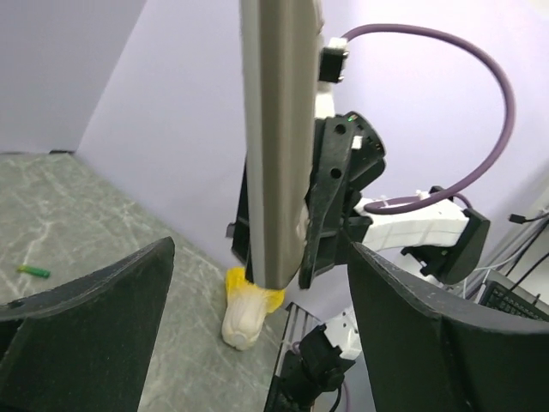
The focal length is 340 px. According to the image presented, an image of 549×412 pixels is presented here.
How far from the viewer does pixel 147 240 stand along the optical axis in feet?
2.489

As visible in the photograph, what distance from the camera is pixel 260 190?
0.124 m

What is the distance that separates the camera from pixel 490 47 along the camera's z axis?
0.664m

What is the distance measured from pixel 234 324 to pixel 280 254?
1.695 feet

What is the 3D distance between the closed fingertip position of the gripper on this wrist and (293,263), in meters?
0.017

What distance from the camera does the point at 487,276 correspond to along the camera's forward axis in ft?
2.374

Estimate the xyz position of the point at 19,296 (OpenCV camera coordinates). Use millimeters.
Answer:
(-361, 126, 472)

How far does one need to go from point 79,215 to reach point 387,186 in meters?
0.671

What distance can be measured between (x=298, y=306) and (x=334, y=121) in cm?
74.6

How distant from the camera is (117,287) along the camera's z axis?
0.313ft

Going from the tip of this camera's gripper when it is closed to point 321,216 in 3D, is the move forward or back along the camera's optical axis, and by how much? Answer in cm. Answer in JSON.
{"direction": "forward", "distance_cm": 3.5}

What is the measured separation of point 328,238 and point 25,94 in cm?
75.2

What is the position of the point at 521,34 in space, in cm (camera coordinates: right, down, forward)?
(48.4, -33.9, 65.0)

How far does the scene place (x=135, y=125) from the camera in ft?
2.810

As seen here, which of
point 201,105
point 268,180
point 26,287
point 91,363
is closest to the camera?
point 91,363

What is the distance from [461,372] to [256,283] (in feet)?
0.340

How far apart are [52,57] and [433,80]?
78.8 cm

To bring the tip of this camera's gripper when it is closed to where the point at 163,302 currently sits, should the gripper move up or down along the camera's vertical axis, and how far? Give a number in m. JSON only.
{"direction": "down", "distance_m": 0.021}

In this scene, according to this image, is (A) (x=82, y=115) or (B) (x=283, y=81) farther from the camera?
(A) (x=82, y=115)

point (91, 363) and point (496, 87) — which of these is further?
point (496, 87)

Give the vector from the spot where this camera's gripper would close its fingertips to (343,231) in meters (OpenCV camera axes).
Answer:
(0.077, 0.006, 0.192)

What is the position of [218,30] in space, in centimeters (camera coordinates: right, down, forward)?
(-12.7, -40.8, 76.6)

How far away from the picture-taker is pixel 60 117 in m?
0.791

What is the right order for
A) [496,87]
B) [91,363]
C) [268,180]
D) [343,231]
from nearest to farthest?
[91,363], [268,180], [343,231], [496,87]

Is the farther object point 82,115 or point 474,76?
point 82,115

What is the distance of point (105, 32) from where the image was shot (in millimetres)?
741

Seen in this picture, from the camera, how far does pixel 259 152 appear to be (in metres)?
0.115
